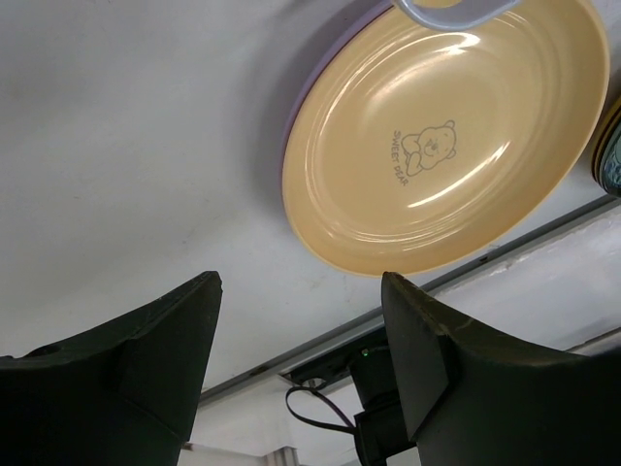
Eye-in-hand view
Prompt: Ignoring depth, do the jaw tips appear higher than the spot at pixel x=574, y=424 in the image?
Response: Yes.

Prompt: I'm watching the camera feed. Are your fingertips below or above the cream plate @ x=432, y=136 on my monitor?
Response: In the picture, the fingertips are below the cream plate @ x=432, y=136.

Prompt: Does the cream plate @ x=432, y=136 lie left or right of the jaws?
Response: For the cream plate @ x=432, y=136, it's right.

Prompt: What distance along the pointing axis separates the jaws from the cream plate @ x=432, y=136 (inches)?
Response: Around 4.6 inches to go.

